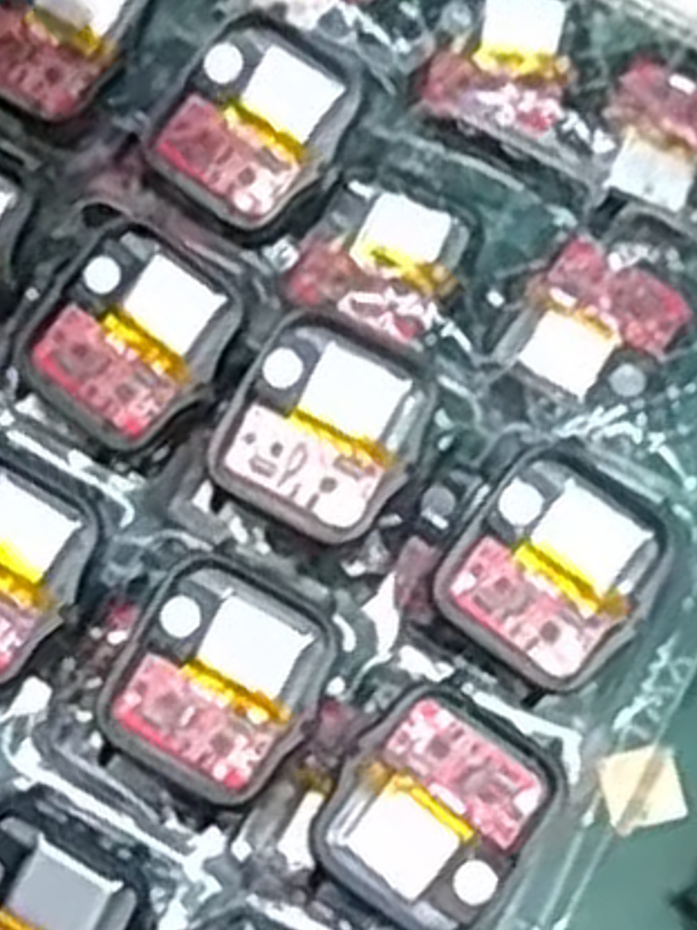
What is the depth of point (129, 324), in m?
0.341
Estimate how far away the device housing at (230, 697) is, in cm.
32.2
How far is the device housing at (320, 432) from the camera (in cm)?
33.8
